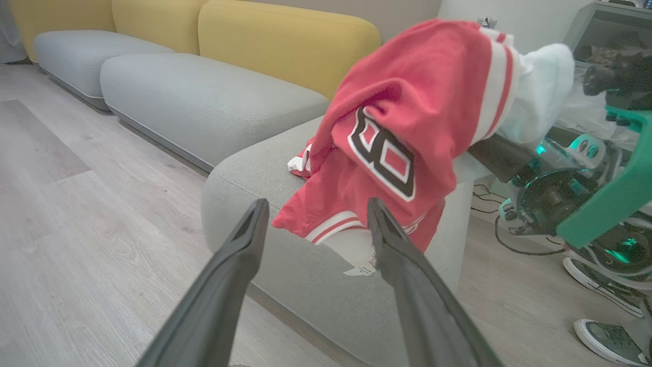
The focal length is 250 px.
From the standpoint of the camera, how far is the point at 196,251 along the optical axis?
0.755 meters

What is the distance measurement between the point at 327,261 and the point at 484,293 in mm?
675

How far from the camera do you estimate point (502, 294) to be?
790 millimetres

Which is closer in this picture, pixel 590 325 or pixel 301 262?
pixel 301 262

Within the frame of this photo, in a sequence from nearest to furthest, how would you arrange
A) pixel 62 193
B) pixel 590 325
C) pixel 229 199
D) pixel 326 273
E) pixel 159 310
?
pixel 326 273, pixel 229 199, pixel 159 310, pixel 590 325, pixel 62 193

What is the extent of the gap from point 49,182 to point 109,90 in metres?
0.597

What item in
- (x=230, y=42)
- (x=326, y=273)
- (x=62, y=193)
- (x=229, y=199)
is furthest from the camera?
(x=230, y=42)

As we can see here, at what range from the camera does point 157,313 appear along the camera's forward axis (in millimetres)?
588

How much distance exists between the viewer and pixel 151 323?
0.567 m

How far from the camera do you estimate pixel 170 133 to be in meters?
1.061

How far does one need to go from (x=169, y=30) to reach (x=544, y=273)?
2512mm

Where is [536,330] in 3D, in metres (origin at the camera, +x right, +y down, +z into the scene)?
(0.624, 0.455, 0.694)

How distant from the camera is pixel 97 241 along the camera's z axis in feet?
2.393

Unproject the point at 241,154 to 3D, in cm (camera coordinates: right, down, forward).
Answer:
(-20.0, -5.0, 60.4)

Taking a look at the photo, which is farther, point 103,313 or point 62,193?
point 62,193

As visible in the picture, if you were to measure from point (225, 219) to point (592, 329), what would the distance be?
1.060m

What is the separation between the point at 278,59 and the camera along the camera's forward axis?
4.427 ft

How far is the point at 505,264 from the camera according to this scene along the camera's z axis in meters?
0.913

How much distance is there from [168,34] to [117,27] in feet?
2.772

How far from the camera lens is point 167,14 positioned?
1677 millimetres

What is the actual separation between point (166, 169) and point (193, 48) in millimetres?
1050

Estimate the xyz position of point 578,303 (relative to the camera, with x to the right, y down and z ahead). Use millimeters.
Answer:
(869, 438, 795)

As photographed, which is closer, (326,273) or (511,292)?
(326,273)
